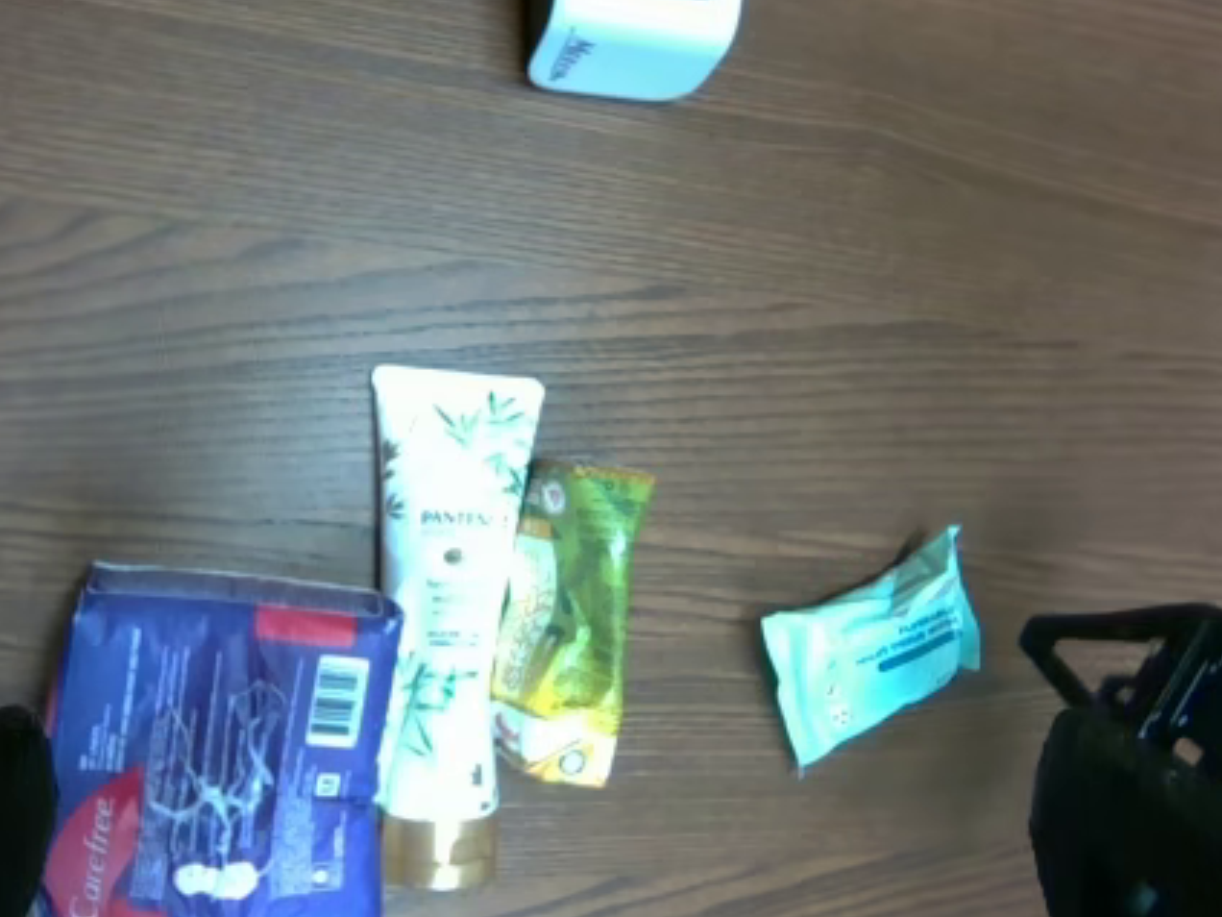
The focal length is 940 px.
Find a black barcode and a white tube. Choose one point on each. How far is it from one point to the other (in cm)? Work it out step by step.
Black barcode: pixel (341, 681), depth ≈ 35.2 cm
White tube: pixel (456, 416), depth ≈ 41.4 cm
Difference in the image plane ≈ 10.8 cm
Depth difference = 41.4 - 35.2 = 6.2 cm
Distance = √(difference in the image plane² + depth difference²) = √(10.8² + 6.2²) = 12.5 cm
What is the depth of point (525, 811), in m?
0.427
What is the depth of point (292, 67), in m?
0.421
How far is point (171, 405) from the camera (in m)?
0.394
